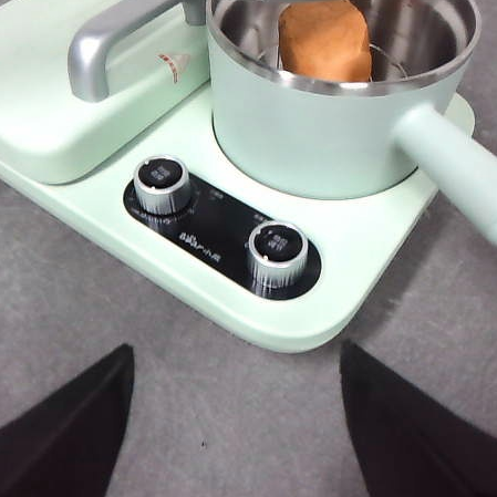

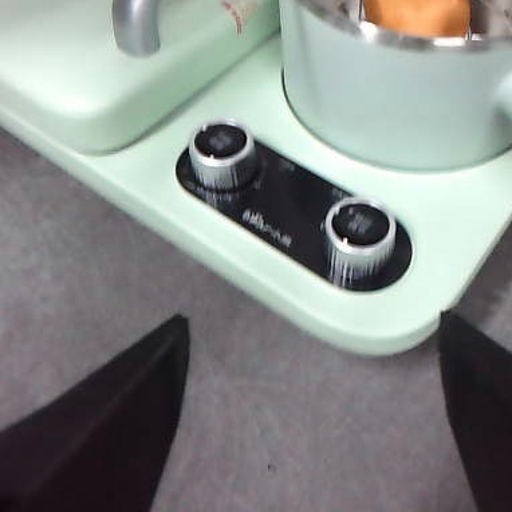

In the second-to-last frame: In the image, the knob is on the left.
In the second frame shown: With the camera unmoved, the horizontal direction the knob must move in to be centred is left.
